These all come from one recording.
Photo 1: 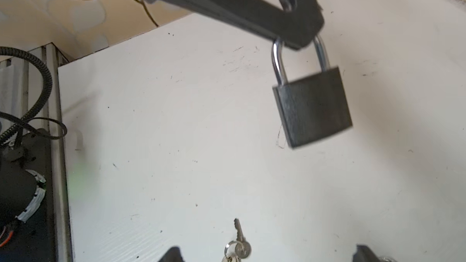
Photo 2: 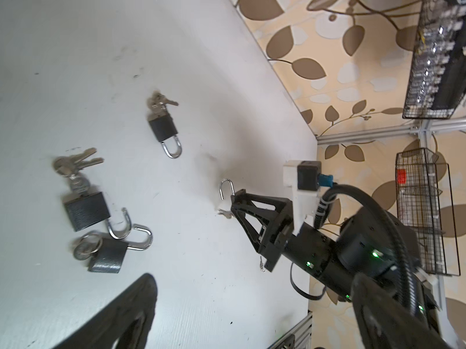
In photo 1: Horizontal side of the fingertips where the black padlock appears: right
